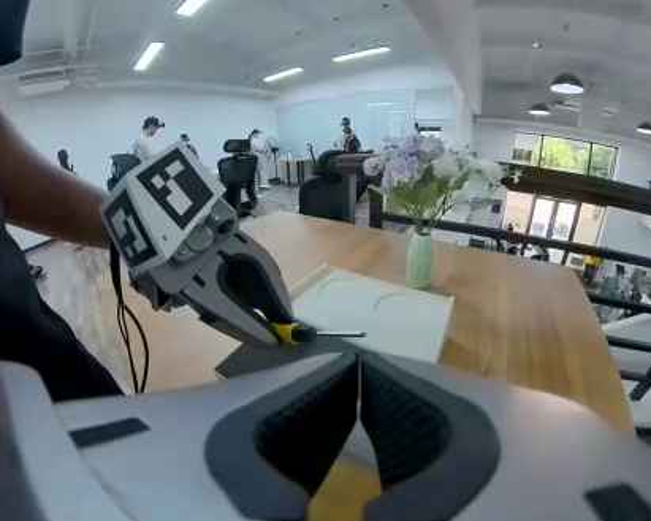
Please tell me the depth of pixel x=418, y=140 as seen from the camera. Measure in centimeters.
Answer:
35.4 centimeters
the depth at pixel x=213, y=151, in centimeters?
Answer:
474.5 centimeters
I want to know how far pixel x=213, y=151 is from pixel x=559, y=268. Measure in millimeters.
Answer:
5808 millimeters
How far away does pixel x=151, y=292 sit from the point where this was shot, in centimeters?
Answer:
19.1 centimeters
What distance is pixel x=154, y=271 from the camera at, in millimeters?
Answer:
171 millimeters
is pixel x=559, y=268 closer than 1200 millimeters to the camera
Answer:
Yes
